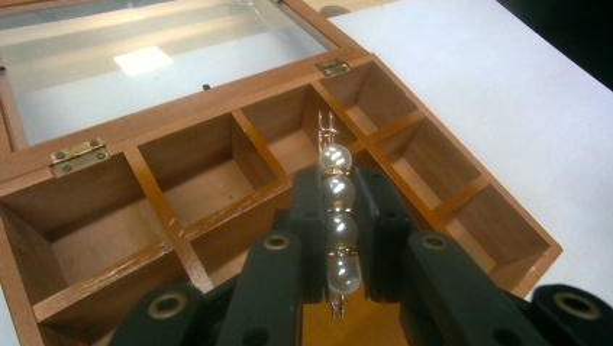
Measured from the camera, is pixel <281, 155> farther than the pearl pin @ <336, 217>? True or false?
true
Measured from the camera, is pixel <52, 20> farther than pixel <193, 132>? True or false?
true
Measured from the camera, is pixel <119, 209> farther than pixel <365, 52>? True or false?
false
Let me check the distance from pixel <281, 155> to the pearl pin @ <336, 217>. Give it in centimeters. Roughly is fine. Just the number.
16
